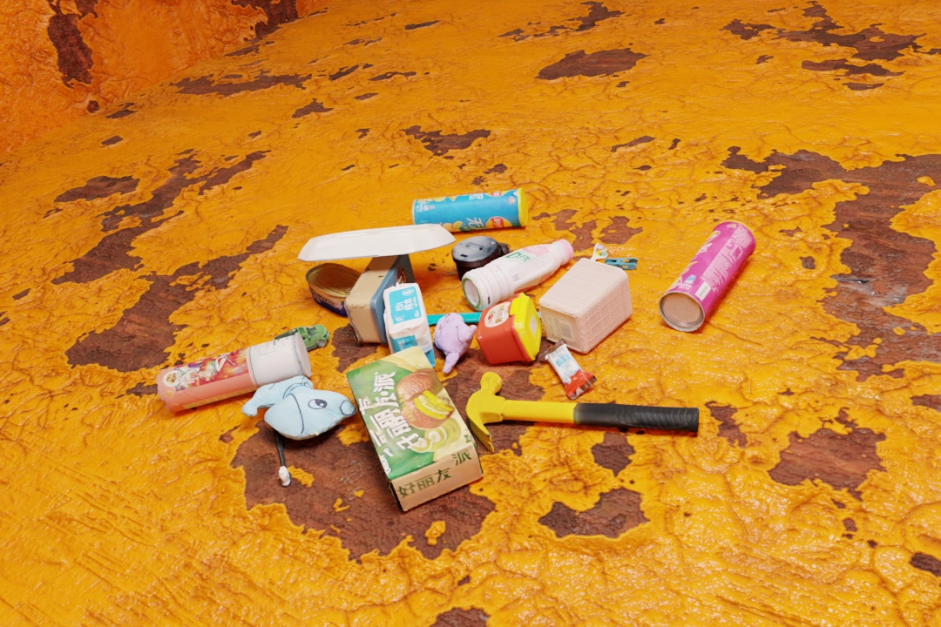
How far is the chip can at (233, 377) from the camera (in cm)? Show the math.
Edges: (157, 393), (307, 353)
Real size across the line of sight: about 23.5 cm
Size in pixels = sqrt((307 - 157)^2 + (393 - 353)^2) = 155 px
Focal length: about 800 px
Distance = focal length * real size / size in pixels = 800 * 23.5 / 155 = 121.3 cm
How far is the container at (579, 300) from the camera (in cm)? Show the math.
Edges: (549, 339), (623, 270)
Real size across the line of sight: about 14.9 cm
Size in pixels = sqrt((623 - 549)^2 + (339 - 270)^2) = 101 px
Distance = focal length * real size / size in pixels = 800 * 14.9 / 101 = 118.0 cm
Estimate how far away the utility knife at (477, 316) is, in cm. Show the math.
Edges: (427, 319), (540, 314)
Real size across the line of sight: about 17.9 cm
Size in pixels = sqrt((540 - 427)^2 + (319 - 314)^2) = 113 px
Distance = focal length * real size / size in pixels = 800 * 17.9 / 113 = 126.7 cm
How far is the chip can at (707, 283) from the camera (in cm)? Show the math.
Edges: (746, 227), (669, 326)
Real size across the line of sight: about 18.8 cm
Size in pixels = sqrt((746 - 669)^2 + (326 - 227)^2) = 125 px
Distance = focal length * real size / size in pixels = 800 * 18.8 / 125 = 120.3 cm
